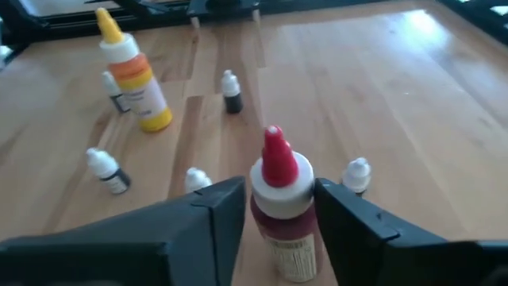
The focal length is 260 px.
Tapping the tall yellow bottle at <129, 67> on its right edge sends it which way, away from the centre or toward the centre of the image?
away from the centre
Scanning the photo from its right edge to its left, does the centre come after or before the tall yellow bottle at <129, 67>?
before
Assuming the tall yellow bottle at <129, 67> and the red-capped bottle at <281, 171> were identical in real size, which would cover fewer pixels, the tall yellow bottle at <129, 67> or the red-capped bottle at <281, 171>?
the tall yellow bottle
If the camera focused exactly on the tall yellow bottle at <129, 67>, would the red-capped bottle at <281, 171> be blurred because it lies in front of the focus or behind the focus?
in front of the focus
